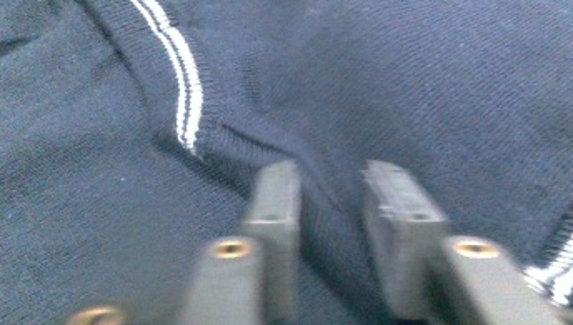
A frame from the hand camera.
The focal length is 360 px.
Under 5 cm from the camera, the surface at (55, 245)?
no
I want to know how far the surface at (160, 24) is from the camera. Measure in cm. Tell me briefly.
The surface at (160, 24) sits 16.8 cm from the camera.
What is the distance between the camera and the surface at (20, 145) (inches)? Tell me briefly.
Measured from the camera, the surface at (20, 145) is 5.0 in away.
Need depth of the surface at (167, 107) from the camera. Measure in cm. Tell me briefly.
The surface at (167, 107) has a depth from the camera of 14.1 cm.
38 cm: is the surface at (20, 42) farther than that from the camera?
no
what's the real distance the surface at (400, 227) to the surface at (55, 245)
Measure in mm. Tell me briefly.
A string stretched from the surface at (400, 227) to the surface at (55, 245) would measure 99 mm.
